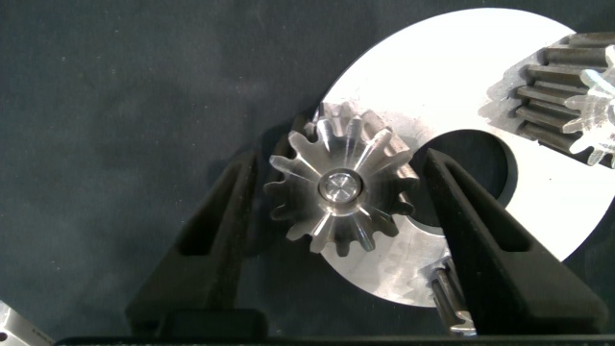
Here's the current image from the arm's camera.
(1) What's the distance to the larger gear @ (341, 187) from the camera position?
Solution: 10.5 centimetres
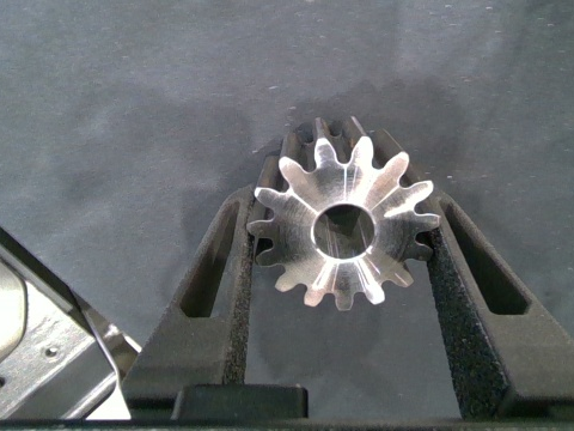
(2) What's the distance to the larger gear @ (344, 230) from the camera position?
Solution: 10.9 centimetres
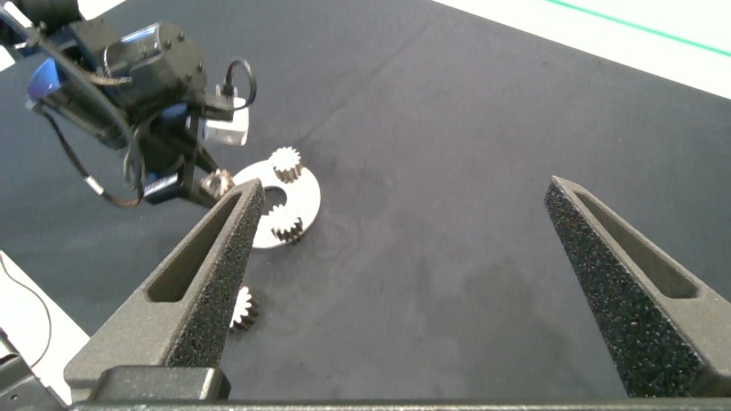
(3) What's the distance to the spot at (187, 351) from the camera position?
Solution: 7.4 centimetres
